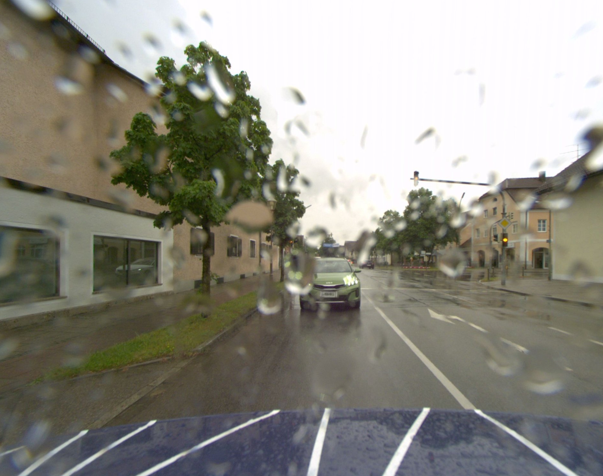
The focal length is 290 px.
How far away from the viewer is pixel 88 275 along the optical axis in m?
8.16

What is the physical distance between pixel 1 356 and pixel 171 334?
8.23 ft

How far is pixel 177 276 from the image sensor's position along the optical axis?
39.8ft

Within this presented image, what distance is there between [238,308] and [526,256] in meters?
40.9

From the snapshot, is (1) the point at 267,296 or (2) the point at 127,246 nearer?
(2) the point at 127,246

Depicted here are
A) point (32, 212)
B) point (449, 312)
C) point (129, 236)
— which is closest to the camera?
point (32, 212)

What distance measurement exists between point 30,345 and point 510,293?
16.8m

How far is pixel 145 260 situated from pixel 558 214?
24.0 meters

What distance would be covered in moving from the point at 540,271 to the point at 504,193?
523 inches

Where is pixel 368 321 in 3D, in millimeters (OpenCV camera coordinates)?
(1772, 2164, 7255)

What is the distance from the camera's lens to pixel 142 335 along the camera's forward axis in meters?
6.50

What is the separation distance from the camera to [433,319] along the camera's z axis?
7223 mm

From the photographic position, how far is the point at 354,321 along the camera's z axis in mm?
7308

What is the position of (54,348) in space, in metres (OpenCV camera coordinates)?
(-4.40, 2.01, 5.58)

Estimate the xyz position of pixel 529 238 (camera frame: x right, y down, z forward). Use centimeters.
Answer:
(2980, 0, 3542)

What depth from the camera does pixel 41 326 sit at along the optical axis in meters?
6.84

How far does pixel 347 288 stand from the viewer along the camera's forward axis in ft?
26.7

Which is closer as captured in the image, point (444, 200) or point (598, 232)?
point (598, 232)

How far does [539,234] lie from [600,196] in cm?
2474

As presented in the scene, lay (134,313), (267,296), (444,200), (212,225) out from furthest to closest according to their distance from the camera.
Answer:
(444,200), (267,296), (134,313), (212,225)

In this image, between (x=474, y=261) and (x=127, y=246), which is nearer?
(x=127, y=246)

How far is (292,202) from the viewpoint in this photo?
15.8m

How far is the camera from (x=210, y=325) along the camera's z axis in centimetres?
670
